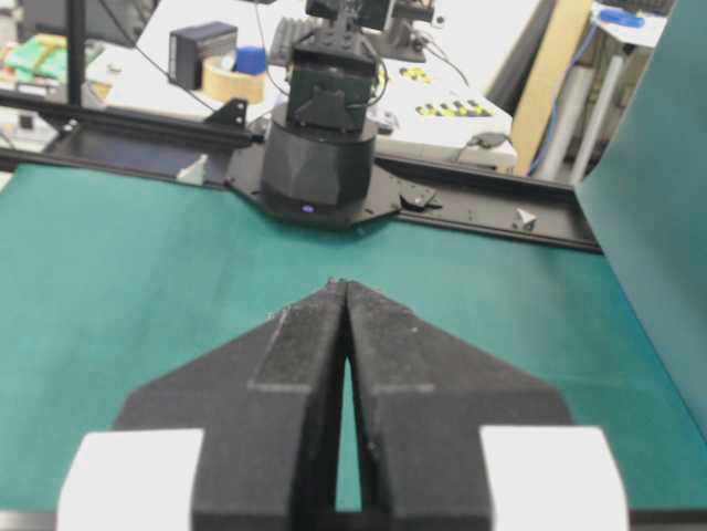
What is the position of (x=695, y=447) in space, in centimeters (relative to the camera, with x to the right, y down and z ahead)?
(27.1, 13.4, 56.1)

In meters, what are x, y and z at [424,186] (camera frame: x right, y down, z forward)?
(0.095, -0.112, 0.895)

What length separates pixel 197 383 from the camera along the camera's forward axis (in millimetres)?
91

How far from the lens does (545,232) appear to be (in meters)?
0.834

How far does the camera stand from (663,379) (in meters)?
0.628

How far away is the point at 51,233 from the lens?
668mm

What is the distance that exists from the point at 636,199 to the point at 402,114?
51.1 cm

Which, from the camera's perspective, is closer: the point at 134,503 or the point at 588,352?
the point at 134,503

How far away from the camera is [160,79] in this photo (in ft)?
3.588

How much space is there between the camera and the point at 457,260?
0.748 meters

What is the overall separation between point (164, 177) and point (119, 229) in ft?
0.390

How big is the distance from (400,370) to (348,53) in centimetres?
63.3

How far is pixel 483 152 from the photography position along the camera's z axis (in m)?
1.085

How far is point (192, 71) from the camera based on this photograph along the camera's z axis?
106.3 centimetres

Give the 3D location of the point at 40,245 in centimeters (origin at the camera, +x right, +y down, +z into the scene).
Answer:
(-28.0, -2.8, 65.1)

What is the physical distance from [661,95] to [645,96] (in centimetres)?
2.7

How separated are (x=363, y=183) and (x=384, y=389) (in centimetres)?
70.2

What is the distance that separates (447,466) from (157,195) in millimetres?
728

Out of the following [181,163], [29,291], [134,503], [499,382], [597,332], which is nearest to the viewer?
[134,503]

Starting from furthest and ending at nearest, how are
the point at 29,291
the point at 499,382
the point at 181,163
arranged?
the point at 181,163 → the point at 29,291 → the point at 499,382

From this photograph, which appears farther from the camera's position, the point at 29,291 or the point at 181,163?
the point at 181,163

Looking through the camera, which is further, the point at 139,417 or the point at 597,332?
the point at 597,332

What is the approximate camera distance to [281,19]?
1446 millimetres
